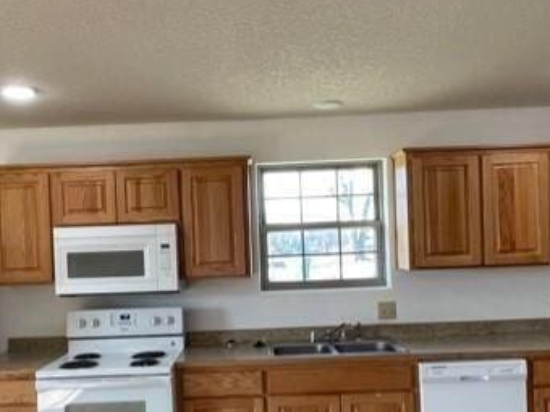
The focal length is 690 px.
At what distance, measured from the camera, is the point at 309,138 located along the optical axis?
439 cm

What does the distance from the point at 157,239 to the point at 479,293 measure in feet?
6.64

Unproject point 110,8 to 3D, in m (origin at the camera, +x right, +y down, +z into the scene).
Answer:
(-0.56, -0.67, 2.36)

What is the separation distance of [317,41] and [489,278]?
221cm

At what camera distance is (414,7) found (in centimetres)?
248

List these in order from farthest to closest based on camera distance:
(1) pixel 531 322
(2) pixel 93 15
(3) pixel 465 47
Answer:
1. (1) pixel 531 322
2. (3) pixel 465 47
3. (2) pixel 93 15

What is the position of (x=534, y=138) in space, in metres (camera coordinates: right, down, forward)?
(1.63, -0.42, 4.41)

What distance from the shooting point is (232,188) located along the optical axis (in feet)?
13.2

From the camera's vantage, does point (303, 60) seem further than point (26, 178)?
No

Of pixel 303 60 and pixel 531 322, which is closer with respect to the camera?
pixel 303 60

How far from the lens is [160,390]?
3.52 metres

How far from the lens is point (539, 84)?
12.5 ft

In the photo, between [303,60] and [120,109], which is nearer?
[303,60]

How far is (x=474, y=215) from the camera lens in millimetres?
4028

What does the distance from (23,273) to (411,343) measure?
233cm

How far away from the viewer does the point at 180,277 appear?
13.1 feet

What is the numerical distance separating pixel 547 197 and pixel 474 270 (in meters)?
0.63

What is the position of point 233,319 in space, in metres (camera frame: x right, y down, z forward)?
(-0.26, 0.71, 4.30)

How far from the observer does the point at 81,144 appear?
14.3 feet

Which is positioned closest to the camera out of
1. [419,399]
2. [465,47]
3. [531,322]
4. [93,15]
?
[93,15]

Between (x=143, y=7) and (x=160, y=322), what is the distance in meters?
2.26

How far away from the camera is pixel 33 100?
3.61 m

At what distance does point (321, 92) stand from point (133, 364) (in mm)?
1773
